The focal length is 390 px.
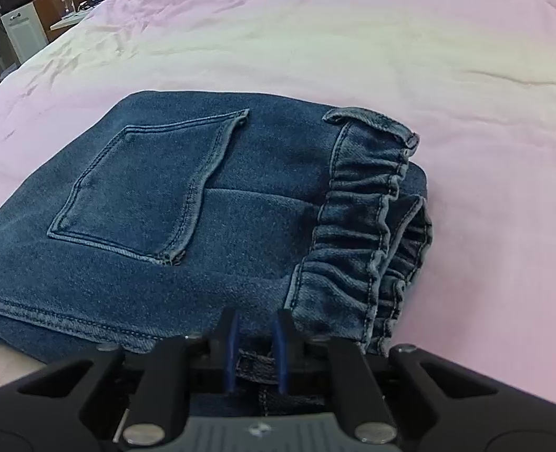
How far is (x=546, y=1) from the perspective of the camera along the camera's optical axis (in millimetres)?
446

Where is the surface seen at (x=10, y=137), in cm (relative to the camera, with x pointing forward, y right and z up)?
(42.5, -35.6, 11.9)

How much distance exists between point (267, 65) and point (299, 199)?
0.938 feet

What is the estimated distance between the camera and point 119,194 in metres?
0.219

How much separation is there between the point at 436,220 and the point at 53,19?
1831 mm

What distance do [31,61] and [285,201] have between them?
0.705 meters

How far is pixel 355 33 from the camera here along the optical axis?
1.434 ft

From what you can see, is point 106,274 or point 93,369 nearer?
point 93,369

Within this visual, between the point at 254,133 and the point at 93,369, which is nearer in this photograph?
the point at 93,369

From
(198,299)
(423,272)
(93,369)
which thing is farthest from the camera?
(423,272)

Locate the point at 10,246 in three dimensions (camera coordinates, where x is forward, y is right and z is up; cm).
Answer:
(20.0, -16.4, -1.2)

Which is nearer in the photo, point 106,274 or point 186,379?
point 186,379

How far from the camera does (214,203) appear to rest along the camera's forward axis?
199 mm

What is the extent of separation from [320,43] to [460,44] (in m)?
0.170

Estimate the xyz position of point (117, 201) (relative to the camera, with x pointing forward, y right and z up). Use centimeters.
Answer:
(21.6, -9.4, 1.4)

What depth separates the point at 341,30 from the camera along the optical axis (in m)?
0.448

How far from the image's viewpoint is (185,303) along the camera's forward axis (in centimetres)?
16.0

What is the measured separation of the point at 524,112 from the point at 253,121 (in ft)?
0.827

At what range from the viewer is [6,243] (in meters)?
0.203

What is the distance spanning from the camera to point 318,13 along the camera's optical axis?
492 millimetres

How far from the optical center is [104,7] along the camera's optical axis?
691 mm

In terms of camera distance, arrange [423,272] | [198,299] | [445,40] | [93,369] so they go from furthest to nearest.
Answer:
[445,40] → [423,272] → [198,299] → [93,369]

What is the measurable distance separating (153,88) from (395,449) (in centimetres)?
46.6
